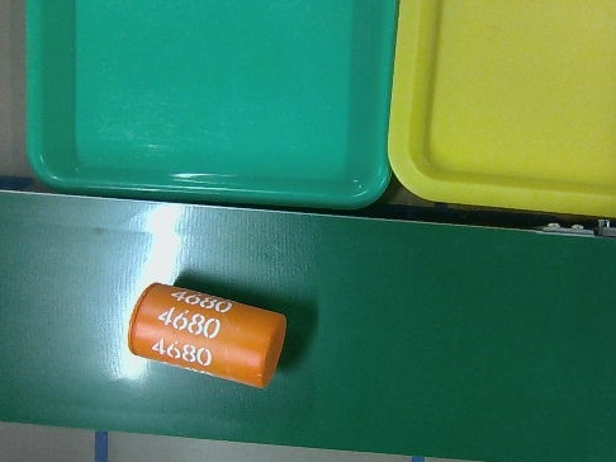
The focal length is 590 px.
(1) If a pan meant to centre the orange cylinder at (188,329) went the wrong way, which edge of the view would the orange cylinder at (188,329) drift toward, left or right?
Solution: left
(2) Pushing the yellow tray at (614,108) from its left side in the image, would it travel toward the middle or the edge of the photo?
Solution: the edge
